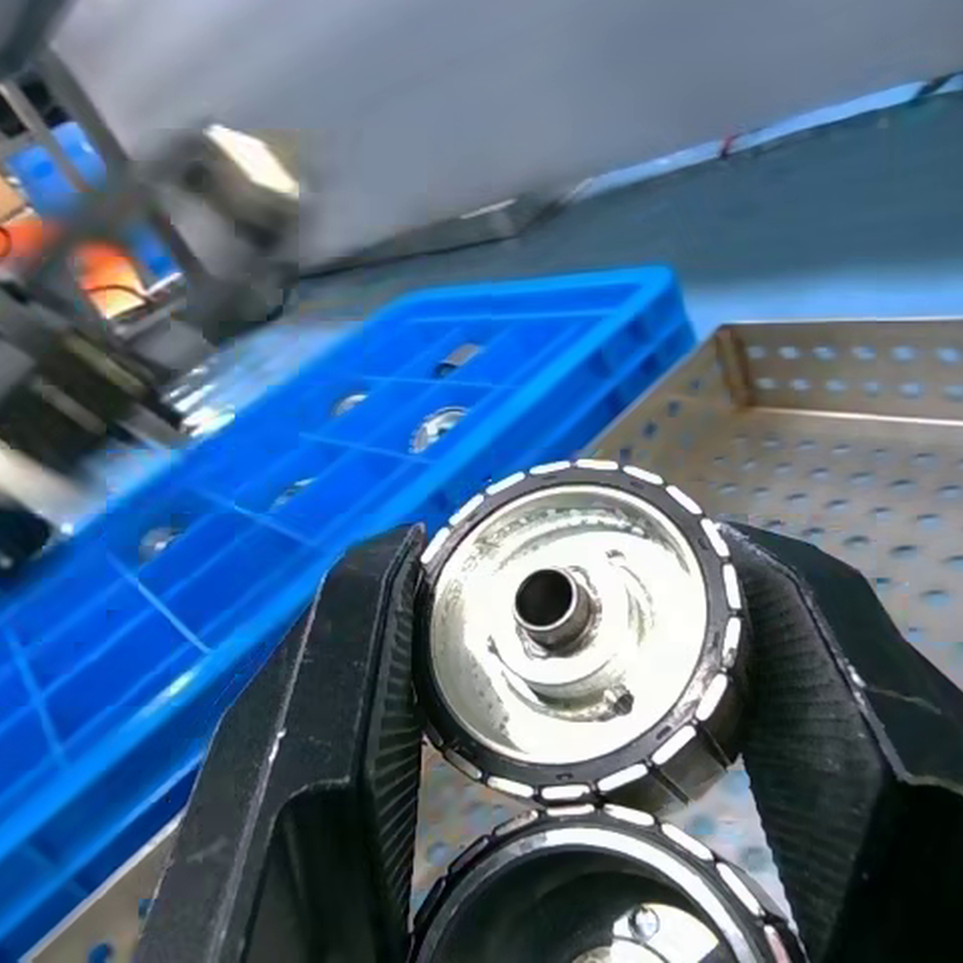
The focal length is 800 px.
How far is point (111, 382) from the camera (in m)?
0.201
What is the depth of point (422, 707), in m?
0.083
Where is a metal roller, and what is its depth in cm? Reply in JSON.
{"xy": [582, 632], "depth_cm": 7.9}
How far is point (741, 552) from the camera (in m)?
0.084
